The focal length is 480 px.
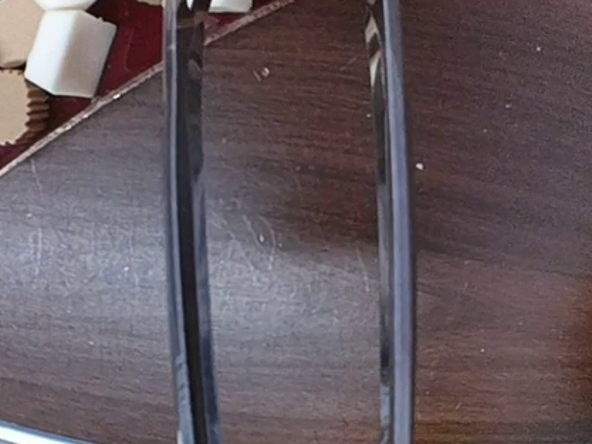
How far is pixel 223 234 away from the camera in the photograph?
0.567ft

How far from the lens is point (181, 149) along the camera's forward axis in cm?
6.5

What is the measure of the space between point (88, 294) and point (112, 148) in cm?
6.0

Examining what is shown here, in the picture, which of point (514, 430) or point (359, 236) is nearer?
point (359, 236)

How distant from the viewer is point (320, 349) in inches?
7.20

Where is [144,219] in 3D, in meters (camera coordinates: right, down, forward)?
(-0.056, -0.001, 0.172)

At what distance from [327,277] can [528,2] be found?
12.7 centimetres

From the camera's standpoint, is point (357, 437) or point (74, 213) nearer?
point (74, 213)

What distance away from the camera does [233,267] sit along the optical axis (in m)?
0.176

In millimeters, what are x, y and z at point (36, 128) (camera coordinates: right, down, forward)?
(-90, -34, 149)

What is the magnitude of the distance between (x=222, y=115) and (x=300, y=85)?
28 mm

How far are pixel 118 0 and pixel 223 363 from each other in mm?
144

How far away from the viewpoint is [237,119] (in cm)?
16.3

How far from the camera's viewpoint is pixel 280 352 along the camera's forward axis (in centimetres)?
18.4

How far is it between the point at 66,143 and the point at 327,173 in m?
0.098

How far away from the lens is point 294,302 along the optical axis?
7.03 inches

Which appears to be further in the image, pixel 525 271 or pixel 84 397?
pixel 84 397

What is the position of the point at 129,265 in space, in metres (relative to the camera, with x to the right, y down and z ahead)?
(-0.064, 0.016, 0.177)

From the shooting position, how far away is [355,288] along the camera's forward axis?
6.95 inches

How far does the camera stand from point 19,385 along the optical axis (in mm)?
194

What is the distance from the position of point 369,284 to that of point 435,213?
0.116 feet
